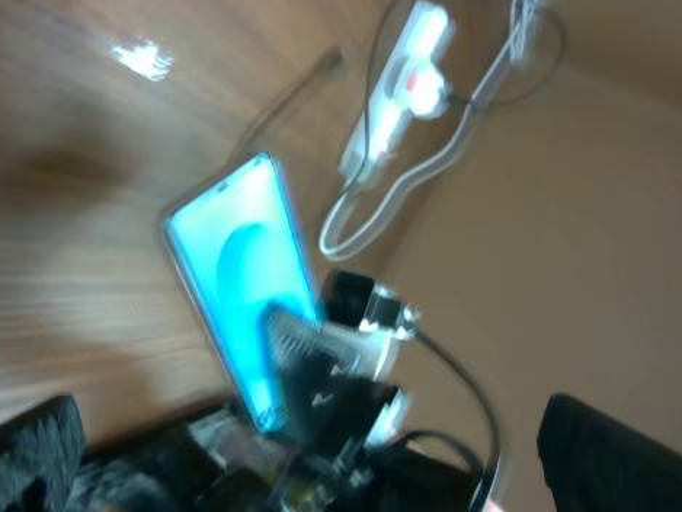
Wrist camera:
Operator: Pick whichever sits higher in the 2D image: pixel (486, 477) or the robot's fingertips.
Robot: the robot's fingertips
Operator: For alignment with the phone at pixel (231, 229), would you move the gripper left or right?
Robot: left
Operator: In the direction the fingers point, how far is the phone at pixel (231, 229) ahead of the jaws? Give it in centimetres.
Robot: 15.1
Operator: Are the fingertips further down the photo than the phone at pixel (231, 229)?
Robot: yes
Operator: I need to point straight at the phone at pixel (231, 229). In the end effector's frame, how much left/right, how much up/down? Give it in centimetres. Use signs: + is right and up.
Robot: [-4.2, -2.4]
